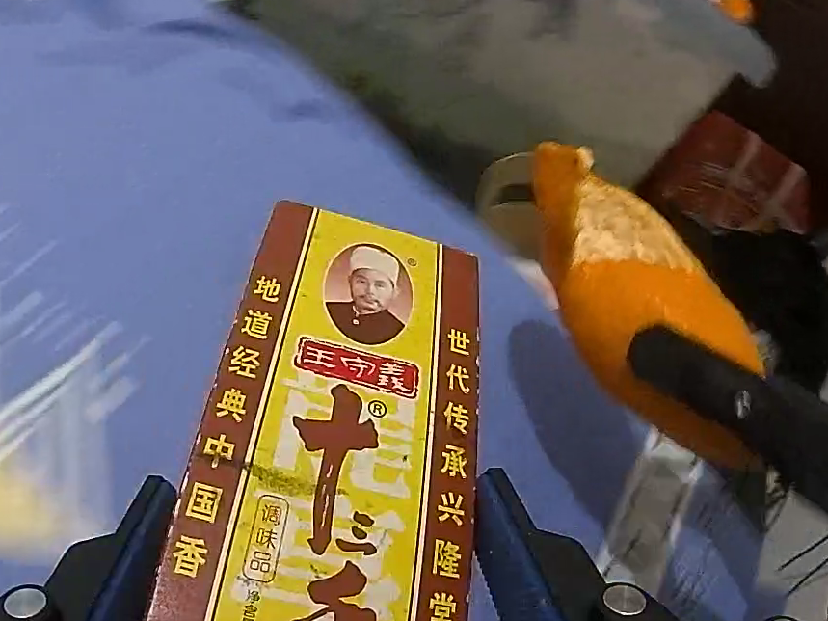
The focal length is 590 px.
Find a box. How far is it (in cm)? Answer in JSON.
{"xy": [312, 578], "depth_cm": 9.8}
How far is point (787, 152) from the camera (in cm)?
85.8
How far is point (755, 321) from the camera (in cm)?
73.5
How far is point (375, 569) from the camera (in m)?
0.100
